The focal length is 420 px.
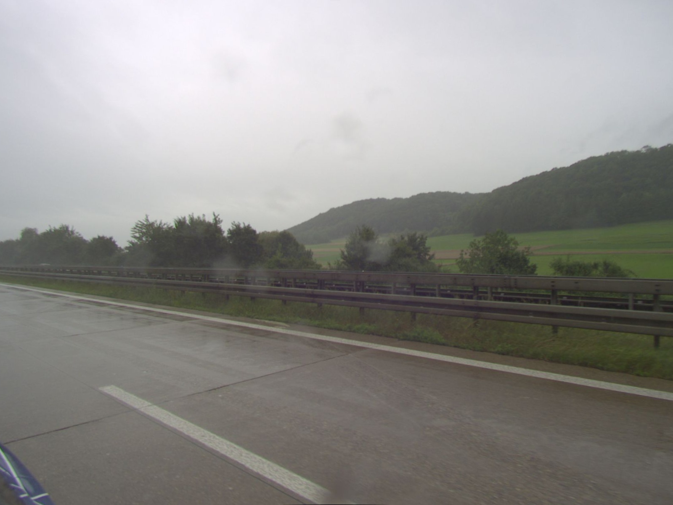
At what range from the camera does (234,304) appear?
11.9 metres

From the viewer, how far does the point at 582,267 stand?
28753 mm

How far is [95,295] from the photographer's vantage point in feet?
59.3

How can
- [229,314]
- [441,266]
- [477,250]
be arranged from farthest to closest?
[477,250] > [441,266] > [229,314]

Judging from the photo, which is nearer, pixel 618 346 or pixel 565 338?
pixel 618 346

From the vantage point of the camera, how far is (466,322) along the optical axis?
731cm

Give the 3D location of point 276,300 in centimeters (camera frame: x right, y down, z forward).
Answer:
(-156, 121, 1087)

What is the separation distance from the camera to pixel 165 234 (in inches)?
2506

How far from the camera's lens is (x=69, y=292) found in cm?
2023

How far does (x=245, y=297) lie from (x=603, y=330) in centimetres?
841

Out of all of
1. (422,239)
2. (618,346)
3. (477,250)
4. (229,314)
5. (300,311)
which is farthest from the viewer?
(422,239)

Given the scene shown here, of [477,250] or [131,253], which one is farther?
[131,253]

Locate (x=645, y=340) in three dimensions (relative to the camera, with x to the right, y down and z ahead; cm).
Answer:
(419, 115, 567)

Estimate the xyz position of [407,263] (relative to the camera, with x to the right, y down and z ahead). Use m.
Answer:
(6.35, 0.96, 37.28)

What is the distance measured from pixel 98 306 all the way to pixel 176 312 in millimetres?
4067

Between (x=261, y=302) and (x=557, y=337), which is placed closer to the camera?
(x=557, y=337)

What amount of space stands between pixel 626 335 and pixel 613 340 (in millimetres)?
333

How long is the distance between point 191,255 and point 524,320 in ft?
205

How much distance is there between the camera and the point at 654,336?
5587mm

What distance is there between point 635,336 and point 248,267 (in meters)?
49.1

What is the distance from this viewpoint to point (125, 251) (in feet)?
246

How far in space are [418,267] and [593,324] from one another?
1254 inches

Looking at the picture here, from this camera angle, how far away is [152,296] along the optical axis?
48.2 feet
